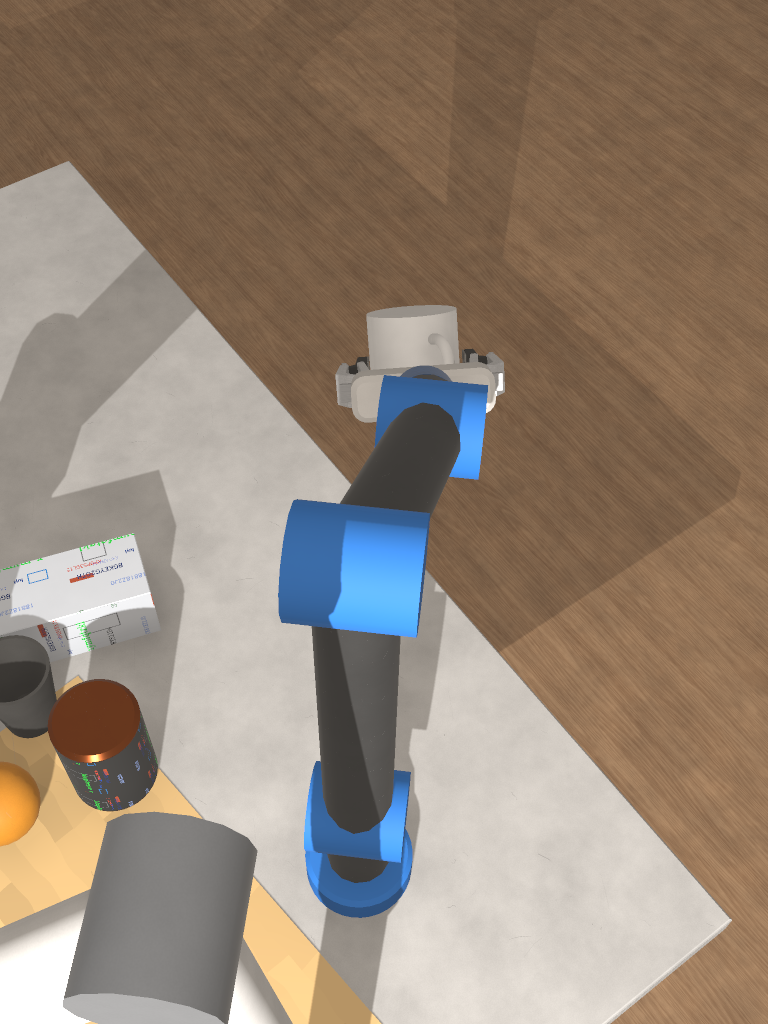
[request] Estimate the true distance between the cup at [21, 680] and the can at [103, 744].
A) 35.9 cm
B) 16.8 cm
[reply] B
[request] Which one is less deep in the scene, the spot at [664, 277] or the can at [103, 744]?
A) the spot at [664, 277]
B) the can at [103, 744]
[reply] B
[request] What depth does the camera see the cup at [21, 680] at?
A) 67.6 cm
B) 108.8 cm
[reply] B
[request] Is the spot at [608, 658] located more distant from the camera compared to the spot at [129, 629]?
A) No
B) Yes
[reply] B
